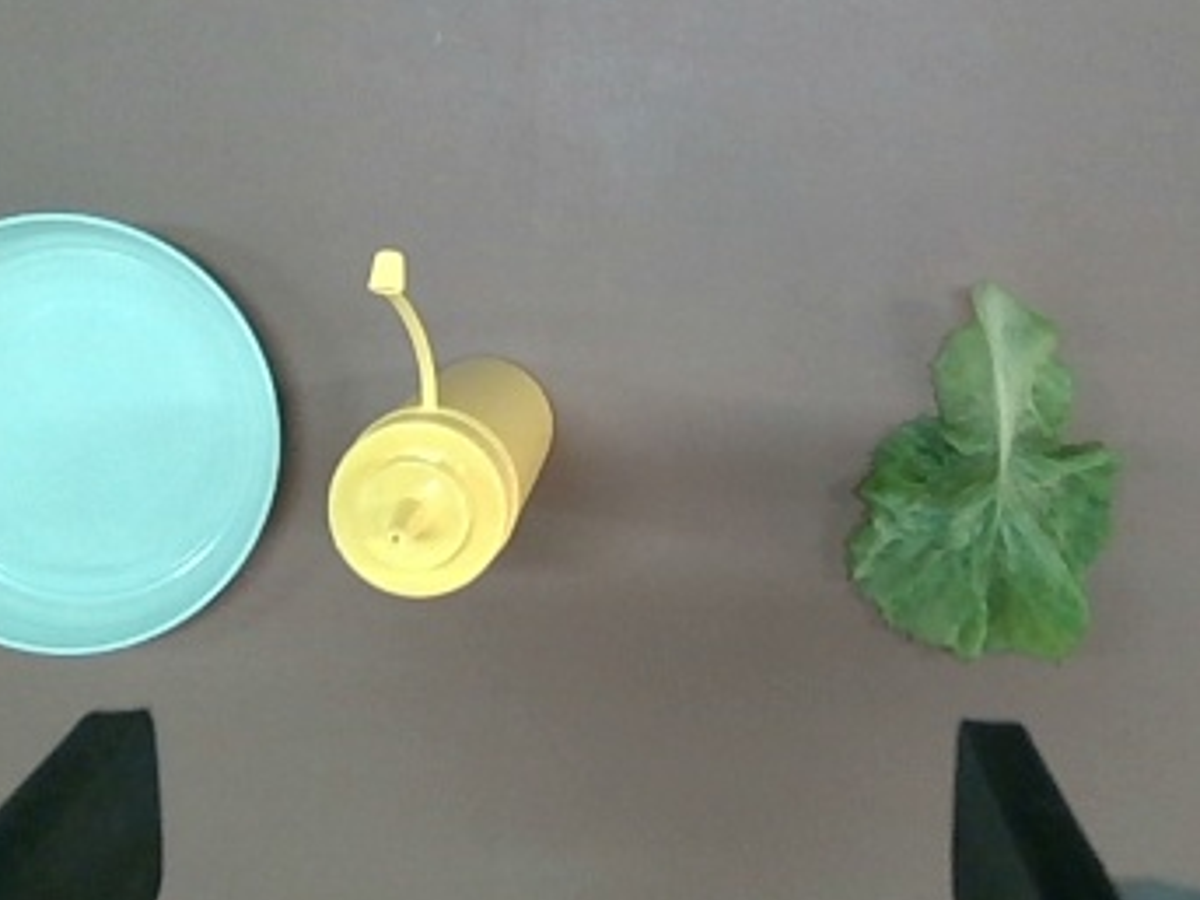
Based on the photo, the length of the green lettuce leaf is estimated at 158 mm.
To fit around the green lettuce leaf, the fingers should spread 108 mm.
The z-distance from the camera to the yellow squeeze bottle is 449 mm.
A straight line from the yellow squeeze bottle at pixel (428, 492) to the green lettuce leaf at pixel (981, 534) would be 278 mm long.
